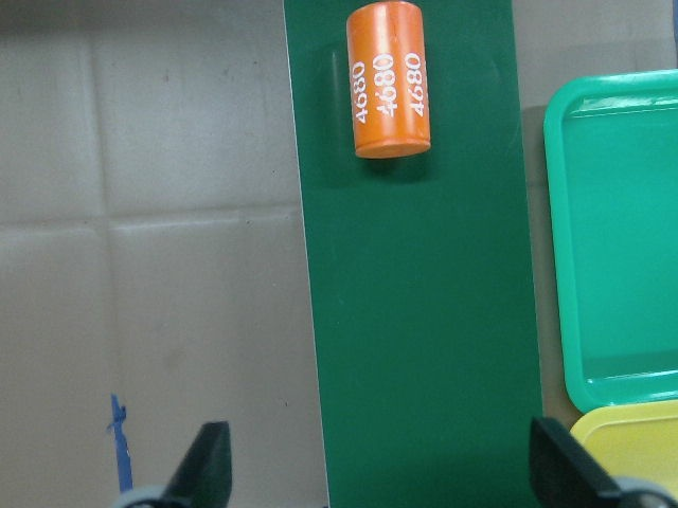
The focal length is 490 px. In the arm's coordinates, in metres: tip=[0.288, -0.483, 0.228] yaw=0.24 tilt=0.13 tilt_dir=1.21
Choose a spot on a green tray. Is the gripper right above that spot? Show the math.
Green tray: at (625, 245)
Going straight down, the gripper lands at: (343, 348)
Error right in the image ~ 0.236 m
Error up in the image ~ 0.066 m
Image right, in the arm's axes = (cos(yaw), sin(yaw)) = (cos(0.24), sin(0.24)) = (0.971, 0.238)
Image up, in the arm's axes = (-sin(yaw), cos(yaw)) = (-0.238, 0.971)
Move = error right * image right + error up * image up = 0.236 * (0.971, 0.238) + 0.066 * (-0.238, 0.971) = (0.213, 0.120) m
Goal = tip + move = (0.288, -0.483) + (0.213, 0.120) = (0.501, -0.363) m
Length of the move = sqrt(0.213**2 + 0.120**2) = 0.244 m
Lined up (within 0.02 m)? 0.244 >= 0.02, so no
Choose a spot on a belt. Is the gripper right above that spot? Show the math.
Belt: at (424, 319)
Going straight down, the gripper lands at: (343, 348)
Error right in the image ~ 0.054 m
Error up in the image ~ 0.017 m
Image right, in the arm's axes = (cos(yaw), sin(yaw)) = (cos(0.24), sin(0.24)) = (0.971, 0.238)
Image up, in the arm's axes = (-sin(yaw), cos(yaw)) = (-0.238, 0.971)
Move = error right * image right + error up * image up = 0.054 * (0.971, 0.238) + 0.017 * (-0.238, 0.971) = (0.048, 0.029) m
Goal = tip + move = (0.288, -0.483) + (0.048, 0.029) = (0.336, -0.454) m
Length of the move = sqrt(0.048**2 + 0.029**2) = 0.056 m
Lined up (within 0.02 m)? 0.056 >= 0.02, so no
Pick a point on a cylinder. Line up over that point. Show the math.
Cylinder: at (390, 79)
Going straight down, the gripper lands at: (343, 348)
Error right in the image ~ 0.027 m
Error up in the image ~ 0.160 m
Image right, in the arm's axes = (cos(yaw), sin(yaw)) = (cos(0.24), sin(0.24)) = (0.971, 0.238)
Image up, in the arm's axes = (-sin(yaw), cos(yaw)) = (-0.238, 0.971)
Move = error right * image right + error up * image up = 0.027 * (0.971, 0.238) + 0.160 * (-0.238, 0.971) = (-0.012, 0.162) m
Goal = tip + move = (0.288, -0.483) + (-0.012, 0.162) = (0.276, -0.321) m
Length of the move = sqrt((-0.012)**2 + 0.162**2) = 0.162 m
Lined up already (within 0.02 m)? 0.162 >= 0.02, so no
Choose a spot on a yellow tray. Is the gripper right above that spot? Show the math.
Yellow tray: at (636, 451)
Going straight down, the gripper lands at: (343, 348)
Error right in the image ~ 0.248 m
Error up in the image ~ -0.106 m
Image right, in the arm's axes = (cos(yaw), sin(yaw)) = (cos(0.24), sin(0.24)) = (0.971, 0.238)
Image up, in the arm's axes = (-sin(yaw), cos(yaw)) = (-0.238, 0.971)
Move = error right * image right + error up * image up = 0.248 * (0.971, 0.238) + (-0.106) * (-0.238, 0.971) = (0.266, -0.044) m
Goal = tip + move = (0.288, -0.483) + (0.266, -0.044) = (0.554, -0.527) m
Length of the move = sqrt(0.266**2 + (-0.044)**2) = 0.270 m
Lined up (within 0.02 m)? 0.270 >= 0.02, so no
